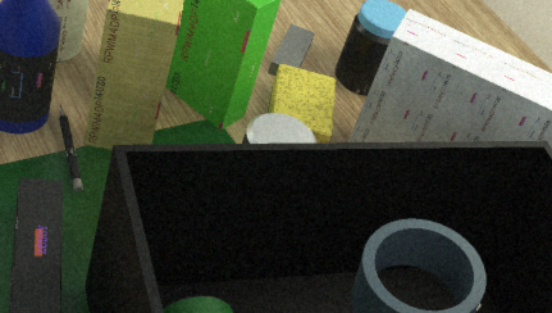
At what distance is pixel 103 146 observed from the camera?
945 millimetres

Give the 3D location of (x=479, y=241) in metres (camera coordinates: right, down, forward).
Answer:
(0.202, 0.085, 0.935)

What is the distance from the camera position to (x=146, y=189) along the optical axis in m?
0.74

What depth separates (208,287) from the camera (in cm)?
85.0

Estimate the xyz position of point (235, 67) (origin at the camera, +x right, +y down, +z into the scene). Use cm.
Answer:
(-4.2, -9.1, 95.9)

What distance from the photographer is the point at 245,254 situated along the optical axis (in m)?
0.84

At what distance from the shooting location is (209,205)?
0.78m

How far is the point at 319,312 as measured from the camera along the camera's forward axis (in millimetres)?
863

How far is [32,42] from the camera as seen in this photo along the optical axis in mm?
859

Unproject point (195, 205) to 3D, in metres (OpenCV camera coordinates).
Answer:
(-0.066, 0.040, 0.774)

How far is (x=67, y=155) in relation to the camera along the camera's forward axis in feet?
3.02

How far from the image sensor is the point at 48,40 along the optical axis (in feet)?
2.85
